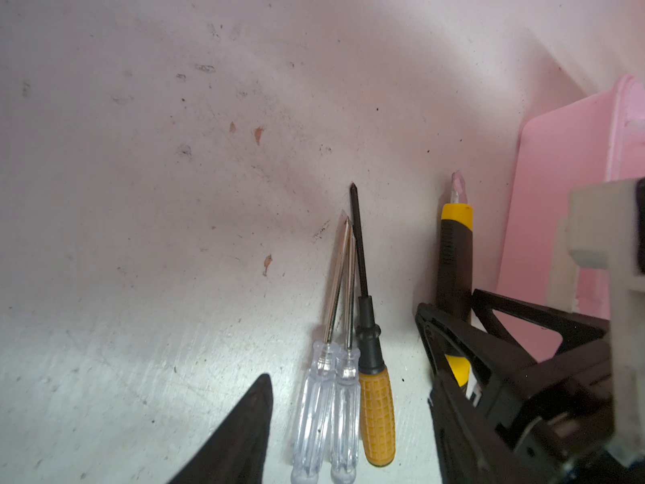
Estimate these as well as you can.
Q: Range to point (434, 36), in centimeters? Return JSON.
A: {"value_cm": 18.4}
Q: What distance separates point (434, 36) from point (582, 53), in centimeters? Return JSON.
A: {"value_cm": 22.0}
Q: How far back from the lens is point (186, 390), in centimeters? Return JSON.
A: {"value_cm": 14.1}
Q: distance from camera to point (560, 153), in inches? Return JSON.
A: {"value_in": 7.3}
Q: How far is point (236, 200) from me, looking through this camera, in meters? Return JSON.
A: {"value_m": 0.144}
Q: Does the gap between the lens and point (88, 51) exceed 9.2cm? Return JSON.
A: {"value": true}
